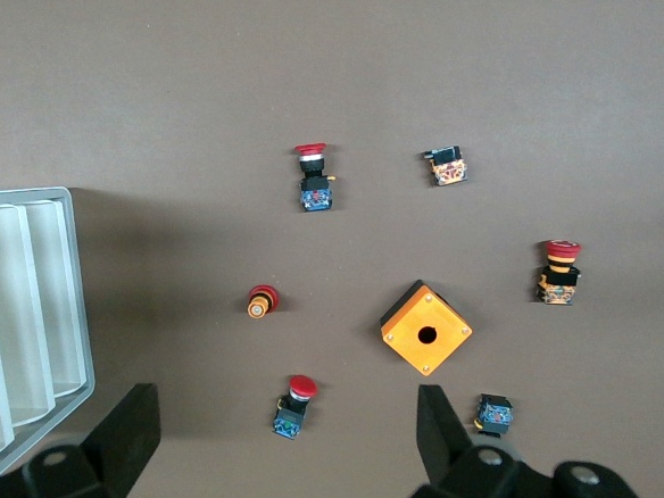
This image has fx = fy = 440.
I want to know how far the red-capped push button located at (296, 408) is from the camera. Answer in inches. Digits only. 22.6
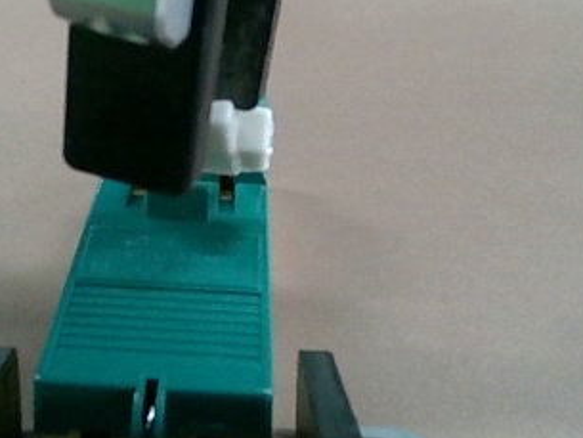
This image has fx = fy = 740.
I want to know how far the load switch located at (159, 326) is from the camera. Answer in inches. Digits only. 5.7
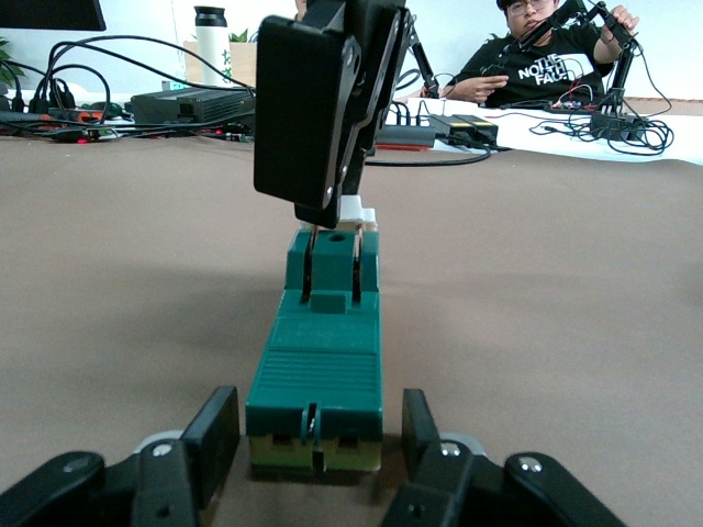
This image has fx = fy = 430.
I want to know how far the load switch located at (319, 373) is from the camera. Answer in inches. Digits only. 5.7
